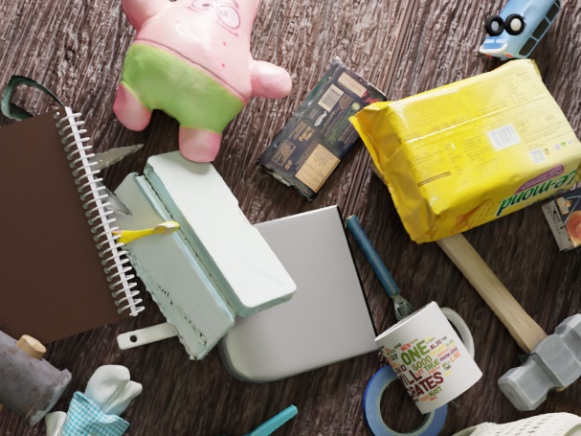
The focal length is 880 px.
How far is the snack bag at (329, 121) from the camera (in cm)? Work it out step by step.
Edge pixels: (361, 76), (281, 183)
Physical span: about 14.6 cm
Apparent span = sqrt((361 - 281)^2 + (183 - 76)^2) = 134 px
Depth = focal length * physical span / apparent span = 880 * 14.6 / 134 = 95.9 cm
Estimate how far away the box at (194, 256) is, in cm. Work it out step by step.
Edge pixels: (149, 156), (257, 313)
Physical span: about 19.0 cm
Apparent span = sqrt((257 - 149)^2 + (313 - 156)^2) = 191 px
Depth = focal length * physical span / apparent span = 880 * 19.0 / 191 = 87.5 cm
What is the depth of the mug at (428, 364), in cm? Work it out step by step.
Edge pixels: (407, 316), (460, 395)
Physical span: about 9.9 cm
Apparent span = sqrt((460 - 407)^2 + (395 - 316)^2) = 95 px
Depth = focal length * physical span / apparent span = 880 * 9.9 / 95 = 91.7 cm
